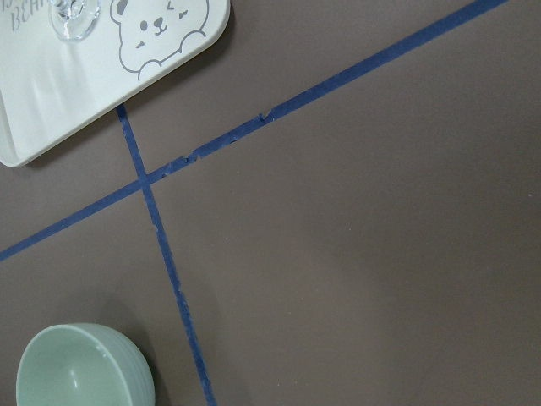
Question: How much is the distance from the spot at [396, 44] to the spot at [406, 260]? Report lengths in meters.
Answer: roughly 0.150 m

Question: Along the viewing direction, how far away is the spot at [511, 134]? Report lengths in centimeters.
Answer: roughly 24.6 cm

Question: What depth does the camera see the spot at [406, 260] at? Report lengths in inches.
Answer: roughly 10.7 in

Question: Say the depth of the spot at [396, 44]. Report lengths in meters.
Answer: roughly 0.273 m

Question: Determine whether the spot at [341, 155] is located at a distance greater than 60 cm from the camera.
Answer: no

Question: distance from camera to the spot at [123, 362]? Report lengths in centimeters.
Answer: roughly 30.8 cm

